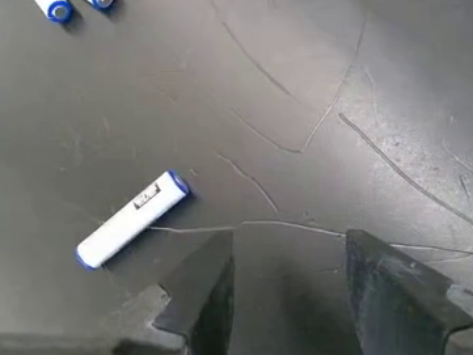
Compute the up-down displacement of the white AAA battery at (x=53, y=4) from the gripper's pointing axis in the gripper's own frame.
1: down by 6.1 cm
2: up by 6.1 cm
2

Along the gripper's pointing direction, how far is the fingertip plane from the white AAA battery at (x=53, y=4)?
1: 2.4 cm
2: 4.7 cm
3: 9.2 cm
3

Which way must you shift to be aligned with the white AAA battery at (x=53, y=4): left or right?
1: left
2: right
1

